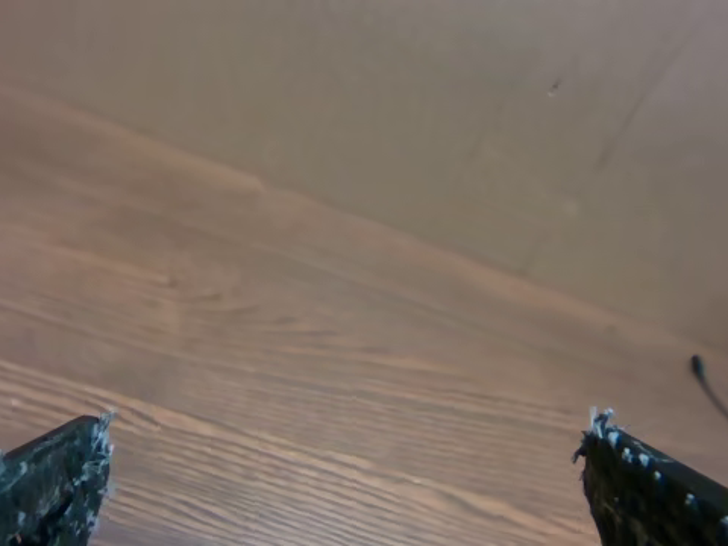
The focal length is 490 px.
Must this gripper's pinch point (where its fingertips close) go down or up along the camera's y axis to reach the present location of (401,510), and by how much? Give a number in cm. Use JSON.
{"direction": "down", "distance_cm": 10.6}

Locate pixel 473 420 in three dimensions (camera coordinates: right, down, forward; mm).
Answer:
(85, 114, 380)

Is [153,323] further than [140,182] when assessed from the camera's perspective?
No

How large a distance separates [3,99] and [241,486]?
51.3 centimetres

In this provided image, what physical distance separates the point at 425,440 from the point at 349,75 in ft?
1.316

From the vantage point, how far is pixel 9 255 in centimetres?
33.5

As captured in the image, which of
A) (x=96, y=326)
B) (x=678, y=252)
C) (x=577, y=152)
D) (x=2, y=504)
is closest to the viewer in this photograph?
(x=2, y=504)

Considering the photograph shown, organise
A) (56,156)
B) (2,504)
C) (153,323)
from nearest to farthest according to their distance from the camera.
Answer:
(2,504)
(153,323)
(56,156)

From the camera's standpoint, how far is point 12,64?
0.547m

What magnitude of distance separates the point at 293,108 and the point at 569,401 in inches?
16.76

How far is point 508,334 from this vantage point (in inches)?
20.22

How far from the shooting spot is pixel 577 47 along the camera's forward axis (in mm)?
536

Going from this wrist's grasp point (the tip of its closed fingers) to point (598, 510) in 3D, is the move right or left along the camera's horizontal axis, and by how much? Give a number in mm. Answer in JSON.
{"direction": "right", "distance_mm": 47}

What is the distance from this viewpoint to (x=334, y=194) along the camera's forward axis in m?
0.620

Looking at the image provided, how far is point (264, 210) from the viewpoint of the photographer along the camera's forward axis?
537 mm

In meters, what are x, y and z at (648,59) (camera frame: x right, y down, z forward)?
(0.311, -0.233, 0.540)

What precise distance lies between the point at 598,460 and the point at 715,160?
25.62 inches

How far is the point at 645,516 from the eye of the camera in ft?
0.257

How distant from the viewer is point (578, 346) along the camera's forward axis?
55.2cm

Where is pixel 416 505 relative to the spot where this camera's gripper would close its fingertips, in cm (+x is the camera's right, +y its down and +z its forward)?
(3.4, 10.6, 20.0)

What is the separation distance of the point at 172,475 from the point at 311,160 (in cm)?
42.3

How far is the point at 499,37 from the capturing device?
0.531 m

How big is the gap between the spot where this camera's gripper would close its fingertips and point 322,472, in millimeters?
213

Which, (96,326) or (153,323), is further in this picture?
(153,323)

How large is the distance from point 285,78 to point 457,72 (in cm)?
19.2

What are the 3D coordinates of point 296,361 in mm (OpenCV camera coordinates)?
(-49, 65, 359)

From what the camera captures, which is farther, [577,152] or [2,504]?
[577,152]
